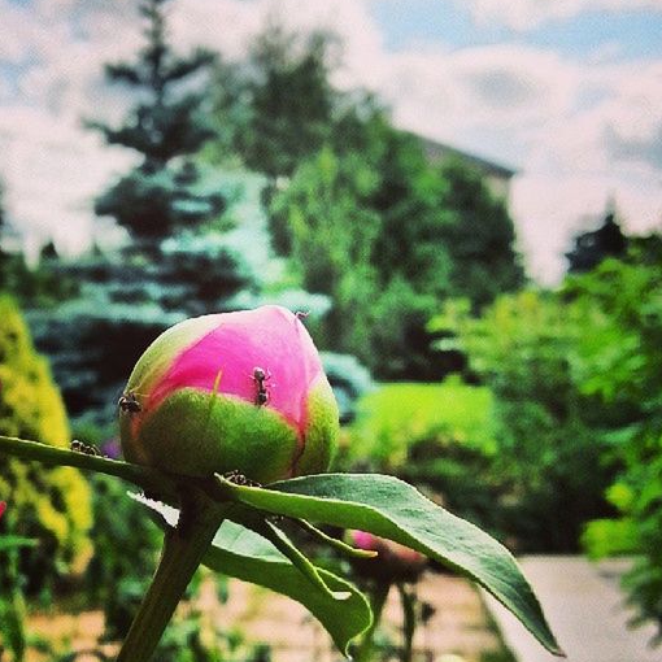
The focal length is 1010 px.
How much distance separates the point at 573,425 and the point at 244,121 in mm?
9854

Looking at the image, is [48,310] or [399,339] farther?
[399,339]

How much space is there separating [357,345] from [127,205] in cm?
388

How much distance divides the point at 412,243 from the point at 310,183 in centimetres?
482

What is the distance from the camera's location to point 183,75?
815 cm

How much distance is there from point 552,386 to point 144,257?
10.5ft

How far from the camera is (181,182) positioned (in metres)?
7.22

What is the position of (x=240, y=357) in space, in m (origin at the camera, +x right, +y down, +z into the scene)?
(-0.02, 0.01, 0.25)

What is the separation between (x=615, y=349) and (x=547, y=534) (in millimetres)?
3270

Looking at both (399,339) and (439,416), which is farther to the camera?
(399,339)

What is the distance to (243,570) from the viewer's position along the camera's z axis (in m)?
0.26

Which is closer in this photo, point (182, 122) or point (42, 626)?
point (42, 626)

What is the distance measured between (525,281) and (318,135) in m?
6.01

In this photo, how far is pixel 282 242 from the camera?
11.6 meters

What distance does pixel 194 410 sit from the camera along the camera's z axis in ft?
0.77

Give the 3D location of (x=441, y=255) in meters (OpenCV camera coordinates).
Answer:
(1.85, -1.26, 16.90)

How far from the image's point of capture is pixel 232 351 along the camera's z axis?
0.25 m

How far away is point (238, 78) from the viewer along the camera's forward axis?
14.8m

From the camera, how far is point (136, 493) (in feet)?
0.84

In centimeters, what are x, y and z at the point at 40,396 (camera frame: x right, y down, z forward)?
(-94, 21, 328)

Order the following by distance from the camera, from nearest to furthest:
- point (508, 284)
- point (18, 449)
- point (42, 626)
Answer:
point (18, 449) < point (42, 626) < point (508, 284)

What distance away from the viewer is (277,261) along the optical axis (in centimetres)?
815

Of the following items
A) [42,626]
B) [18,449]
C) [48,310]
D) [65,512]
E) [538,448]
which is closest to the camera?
[18,449]
